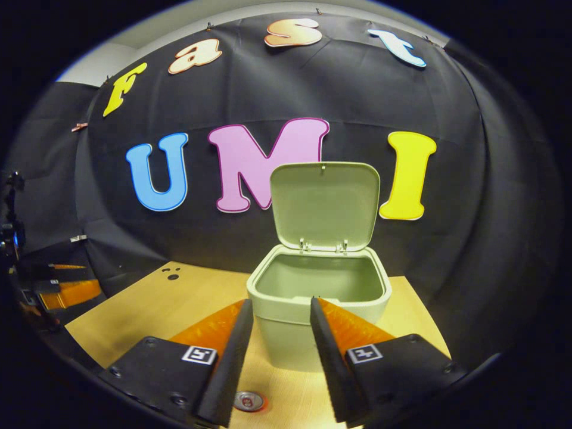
**Question:** Looking at this photo, what's the depth of point [429, 164]?
A) 418 mm B) 640 mm
**Answer:** A) 418 mm

**Question:** need distance point [200, 273] to point [184, 184]
A) 1212 mm B) 865 mm C) 617 mm D) 440 mm
**Answer:** D) 440 mm

**Question:** Would you say point [417, 115] sits under 210 mm away from the camera?
A) Yes B) No
**Answer:** B) No

**Question:** What is the depth value of point [243, 177]?
A) 801 mm B) 529 mm C) 1214 mm
**Answer:** B) 529 mm

**Question:** Is point [291, 76] nearer to the camera than point [200, 273], or the other way round?
A) point [200, 273] B) point [291, 76]
**Answer:** B) point [291, 76]

